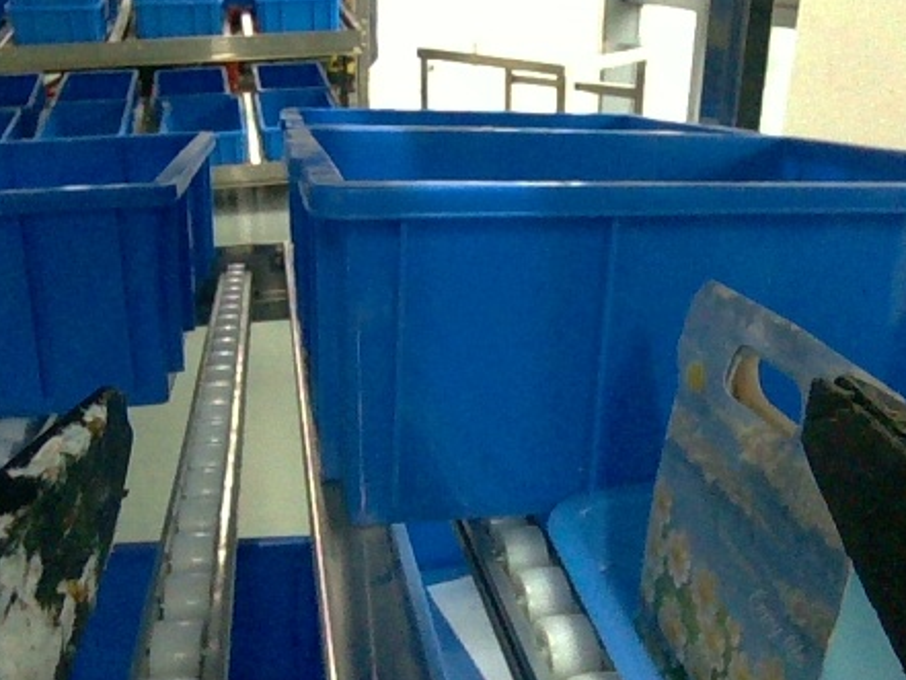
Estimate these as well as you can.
Give me the fingertip distance to the flower gift bag at 746,568. [inches] A rough figure will do. Tell me briefly.
Close to 9 in.
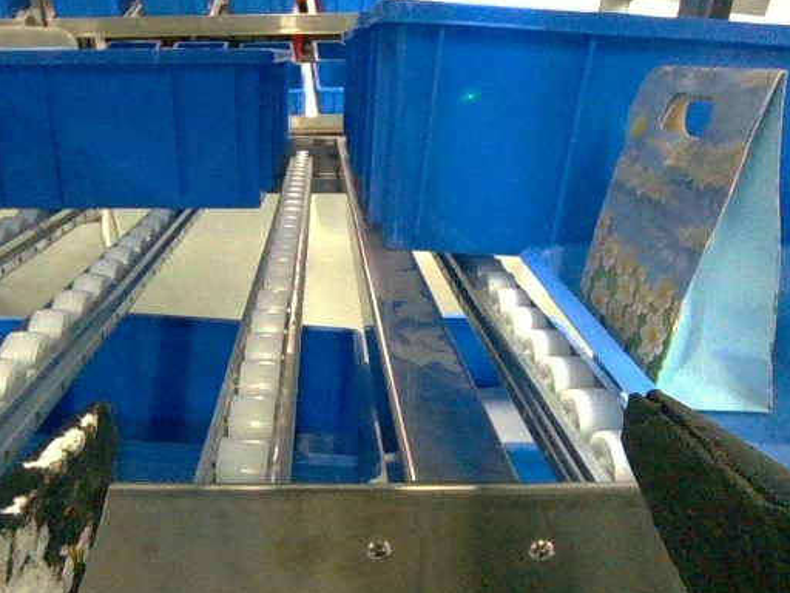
Give me the fingertip distance to the flower gift bag at 681,277. [inches] A rough figure will do. Tell me briefly.
Close to 9 in.
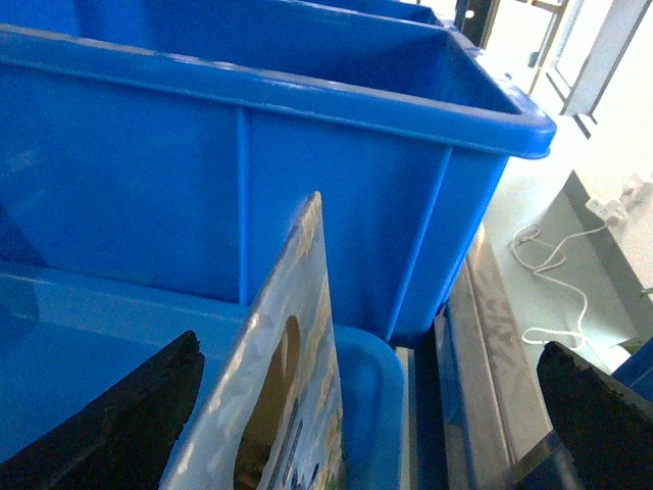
Give me the fingertip distance to the large blue crate at 161,170. [inches] A rough figure will do. Tell me briefly.
Close to 6 in.
